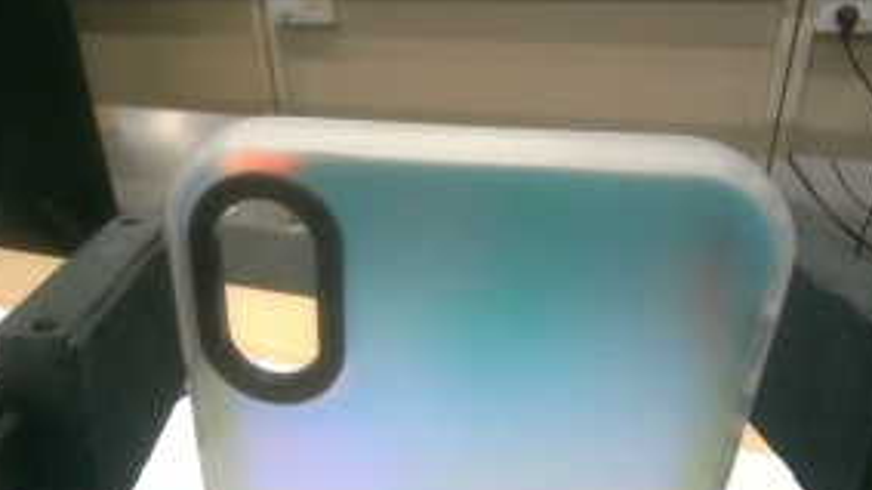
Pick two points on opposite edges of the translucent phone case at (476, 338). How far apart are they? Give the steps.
Real span ≈ 6.8 cm
Edges: (183, 338), (768, 338)
Apparent span = 768 - 183 = 585 px
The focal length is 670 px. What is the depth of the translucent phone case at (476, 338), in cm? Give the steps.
Distance = focal length · real span / apparent span = 670 · 6.8 / 585 = 7.8 cm
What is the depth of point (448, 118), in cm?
164.6
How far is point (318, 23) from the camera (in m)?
1.634
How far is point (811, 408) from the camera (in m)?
0.082
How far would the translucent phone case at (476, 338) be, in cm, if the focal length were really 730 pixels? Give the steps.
Distance = focal length · real span / apparent span = 730 · 6.8 / 585 = 8.5 cm
